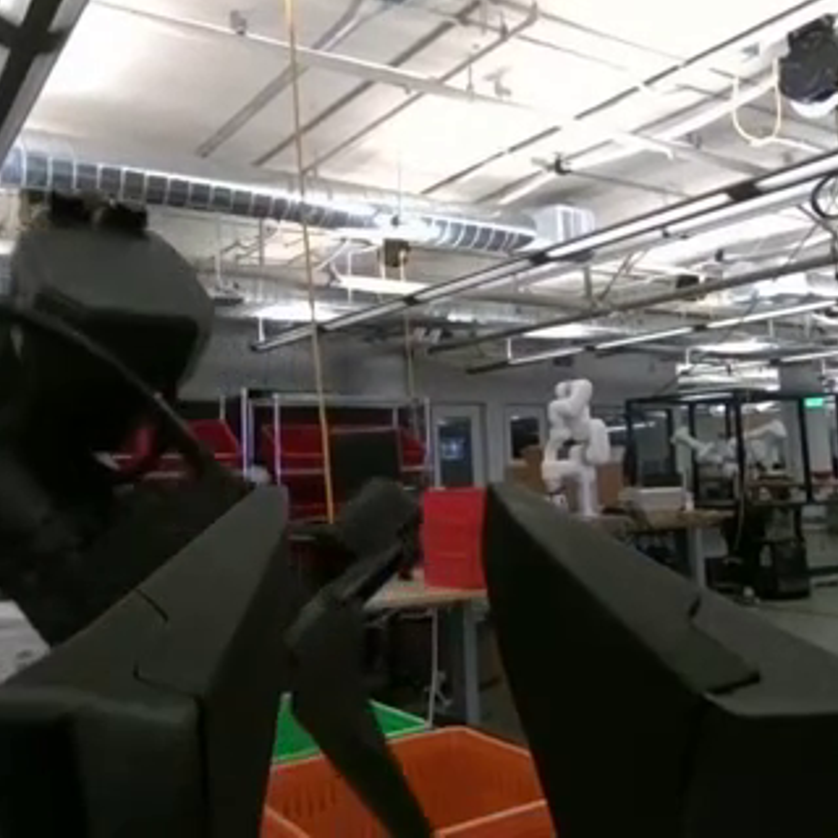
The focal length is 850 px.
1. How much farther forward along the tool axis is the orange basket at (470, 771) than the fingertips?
about 261 millimetres
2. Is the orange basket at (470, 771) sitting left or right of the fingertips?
right
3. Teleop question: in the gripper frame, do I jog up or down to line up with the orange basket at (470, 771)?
down
